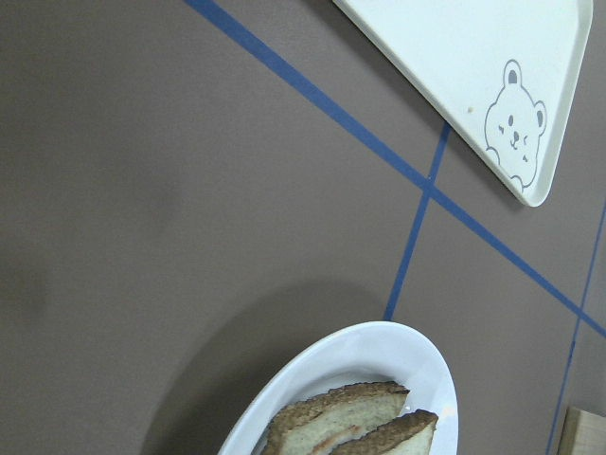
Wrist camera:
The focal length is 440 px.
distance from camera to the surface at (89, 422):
0.196 m.
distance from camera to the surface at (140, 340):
0.209 m.
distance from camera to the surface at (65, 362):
0.188 m.
